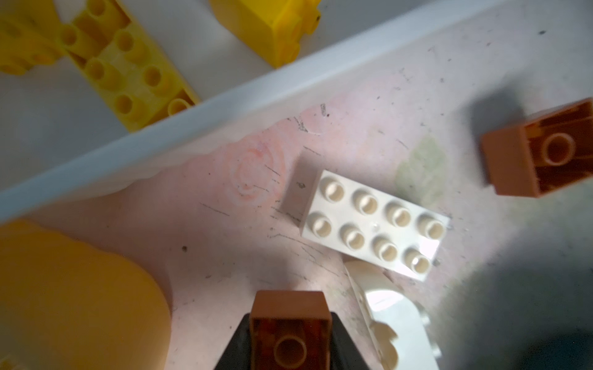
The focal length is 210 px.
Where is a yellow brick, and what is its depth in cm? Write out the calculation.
Location: (126, 67)
Edge pixels: (95, 89), (154, 42)
Apparent span = √((154 - 95)² + (89 - 42)²) = 75 px
Actual span ≈ 3.0 cm
Depth = focal length · actual span / apparent span = 210 · 3.0 / 75 = 8.4 cm
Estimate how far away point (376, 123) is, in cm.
10.9
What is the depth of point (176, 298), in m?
0.118
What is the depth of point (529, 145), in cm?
9.0
